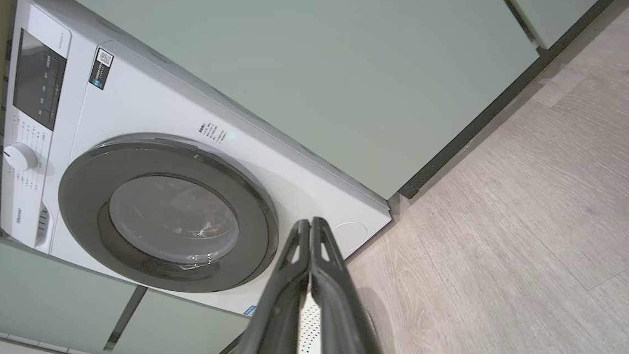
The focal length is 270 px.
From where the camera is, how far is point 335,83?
0.522 metres

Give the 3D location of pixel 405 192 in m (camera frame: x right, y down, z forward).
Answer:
(0.243, 0.043, 0.727)

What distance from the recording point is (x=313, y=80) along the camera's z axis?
20.27 inches

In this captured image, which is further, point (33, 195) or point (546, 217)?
point (33, 195)

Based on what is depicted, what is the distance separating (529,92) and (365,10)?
453 millimetres

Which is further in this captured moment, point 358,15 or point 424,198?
point 424,198

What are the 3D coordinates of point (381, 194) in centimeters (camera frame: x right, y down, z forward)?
(17.0, 4.6, 69.2)

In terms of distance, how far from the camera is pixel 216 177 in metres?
0.562

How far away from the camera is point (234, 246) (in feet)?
2.294

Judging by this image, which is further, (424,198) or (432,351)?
(424,198)

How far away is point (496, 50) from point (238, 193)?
1.945 feet

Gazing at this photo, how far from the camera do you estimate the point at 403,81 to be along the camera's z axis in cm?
53.7

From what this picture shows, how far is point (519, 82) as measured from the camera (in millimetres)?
585

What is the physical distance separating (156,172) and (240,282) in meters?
0.396

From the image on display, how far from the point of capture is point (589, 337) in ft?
1.159

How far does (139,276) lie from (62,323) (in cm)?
47.0

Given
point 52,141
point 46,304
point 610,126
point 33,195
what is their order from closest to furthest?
point 610,126
point 52,141
point 33,195
point 46,304

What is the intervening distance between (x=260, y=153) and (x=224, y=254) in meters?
0.344

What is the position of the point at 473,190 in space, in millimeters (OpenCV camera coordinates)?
(362, 32, 620)

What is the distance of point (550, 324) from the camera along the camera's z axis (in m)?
0.394

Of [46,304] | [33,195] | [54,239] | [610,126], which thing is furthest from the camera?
[46,304]

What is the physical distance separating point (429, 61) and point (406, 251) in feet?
1.451

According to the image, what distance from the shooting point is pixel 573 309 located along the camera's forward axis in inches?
15.01
